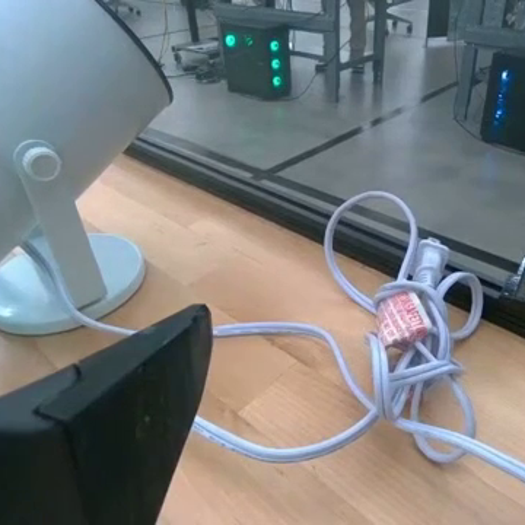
(1) side-to-side offset of the white lamp from fingertips
In millimetres, please.
Solution: left: 165 millimeters
(2) Should the arm shift up or down, in the image from its camera, to be aimed at the white lamp?
Solution: up
(3) What's the along-axis gap between the gripper tips and the white lamp, in millimetres?
Solution: 158 millimeters
